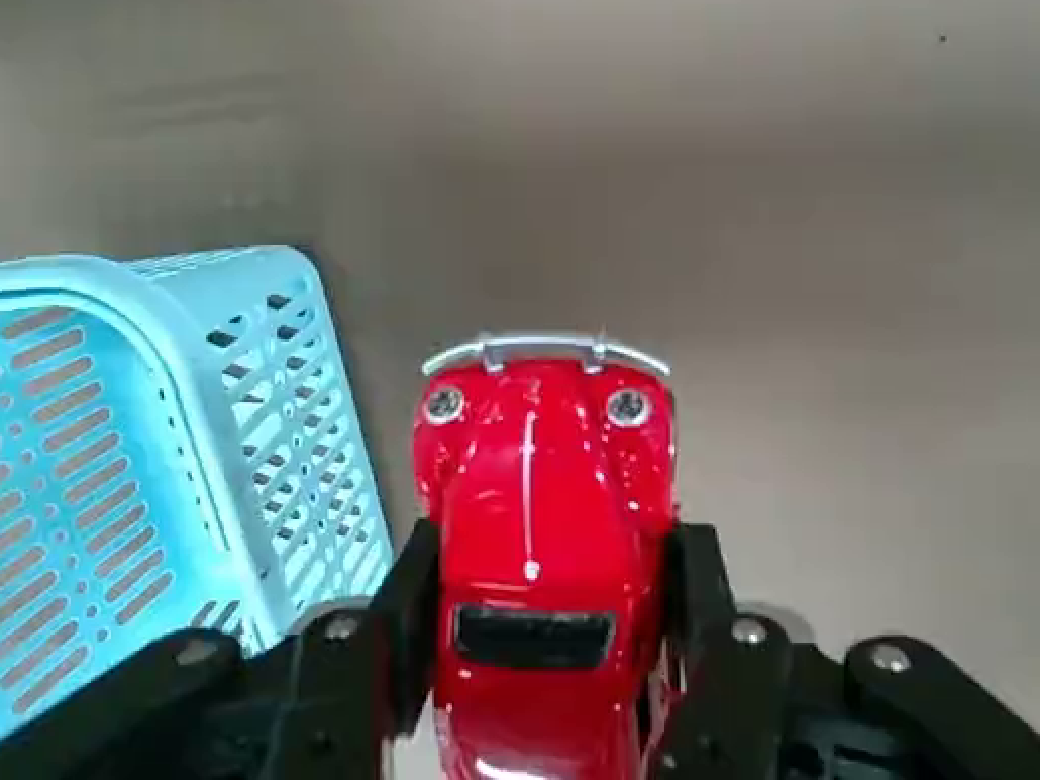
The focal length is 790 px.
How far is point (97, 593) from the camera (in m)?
0.508
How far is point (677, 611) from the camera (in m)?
0.134
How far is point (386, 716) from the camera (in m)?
0.107
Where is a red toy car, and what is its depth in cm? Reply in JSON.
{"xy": [542, 431], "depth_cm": 13.0}
